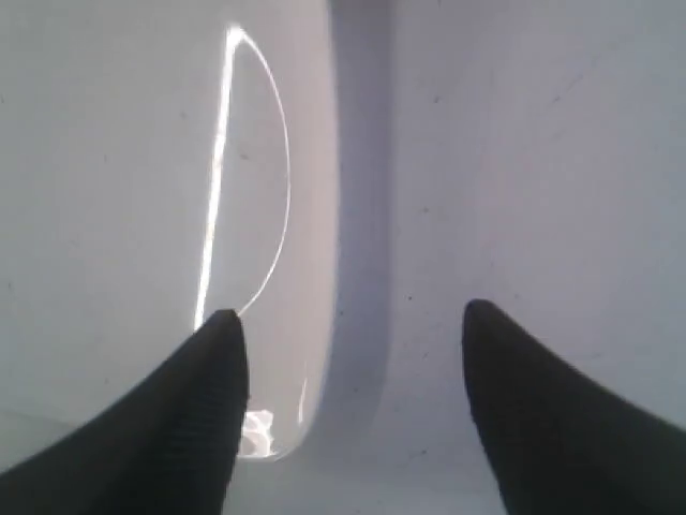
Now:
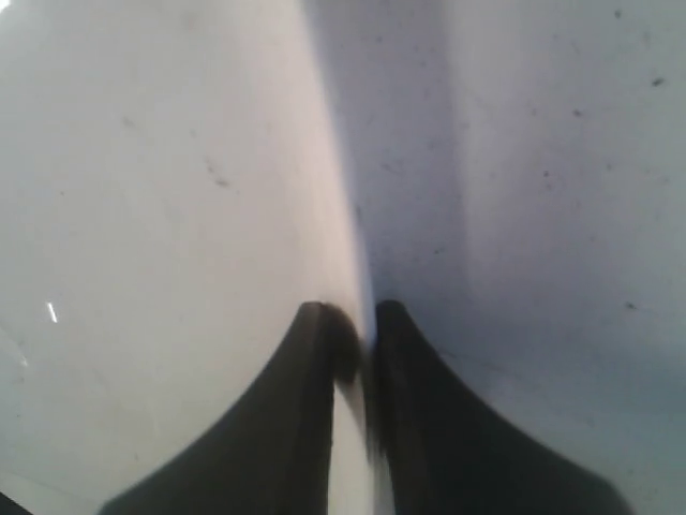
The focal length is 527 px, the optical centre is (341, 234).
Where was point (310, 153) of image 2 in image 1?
[272, 130]
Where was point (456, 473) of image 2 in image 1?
on the gripper
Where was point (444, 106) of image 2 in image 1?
[350, 113]
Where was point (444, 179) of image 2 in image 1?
[346, 154]
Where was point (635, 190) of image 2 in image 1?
[438, 165]
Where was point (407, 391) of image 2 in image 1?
on the gripper
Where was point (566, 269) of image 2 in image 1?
[405, 207]
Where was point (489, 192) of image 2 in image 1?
[369, 162]
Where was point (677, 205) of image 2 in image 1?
[457, 173]
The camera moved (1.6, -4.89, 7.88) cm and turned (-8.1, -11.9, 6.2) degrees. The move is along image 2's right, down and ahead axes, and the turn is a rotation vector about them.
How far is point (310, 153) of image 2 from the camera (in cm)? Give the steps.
Match in image 1: (272, 130)
Lens distortion: small
With the camera's turn undone = (272, 130) rotated by (8.1, 11.9, -6.2) degrees = (366, 53)
Shift in y = 53 - 153 = -100 px
Pixels from centre = 53 - 234 = -181 px
Depth = (focal length * move down - pixels from centre * move ahead) / shift = (527 * (-4.89) - (-181) * 7.88) / (-100) = (-2577.03 - (-1426.28)) / (-100) = -1150.75 / (-100) = 11.5 cm
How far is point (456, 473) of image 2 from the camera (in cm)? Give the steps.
Match in image 1: it moves with the camera, so can't triangulate
Depth by eye: about 6.8 cm
